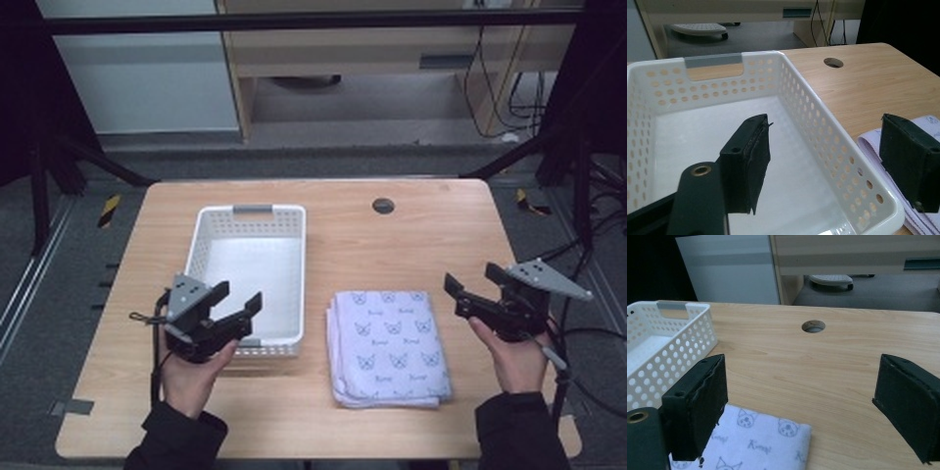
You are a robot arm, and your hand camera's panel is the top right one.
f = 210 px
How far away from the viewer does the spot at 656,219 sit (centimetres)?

6.4 centimetres from the camera.

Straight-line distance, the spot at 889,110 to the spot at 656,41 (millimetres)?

It comes to 1336 millimetres.

